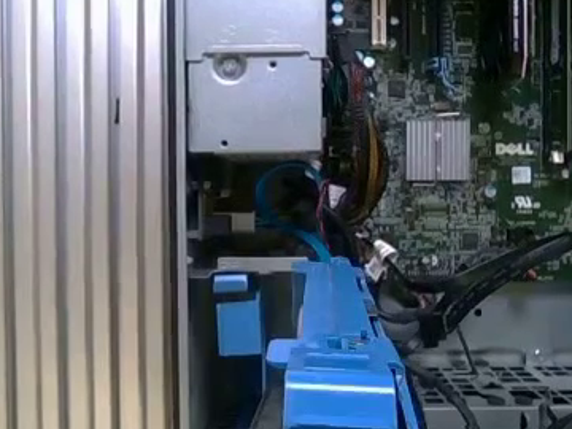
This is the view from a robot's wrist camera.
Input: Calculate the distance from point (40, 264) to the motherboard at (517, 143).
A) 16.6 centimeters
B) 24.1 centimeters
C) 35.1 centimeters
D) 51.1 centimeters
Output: C)
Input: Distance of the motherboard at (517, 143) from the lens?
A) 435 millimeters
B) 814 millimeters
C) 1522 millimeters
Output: A)
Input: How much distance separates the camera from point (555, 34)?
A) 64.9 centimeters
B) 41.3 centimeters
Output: B)
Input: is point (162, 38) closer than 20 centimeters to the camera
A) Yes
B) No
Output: B)
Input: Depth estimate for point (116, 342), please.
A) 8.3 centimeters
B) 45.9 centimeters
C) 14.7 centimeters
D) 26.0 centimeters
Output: B)
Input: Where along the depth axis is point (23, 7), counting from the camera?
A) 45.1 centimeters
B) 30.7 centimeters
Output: A)
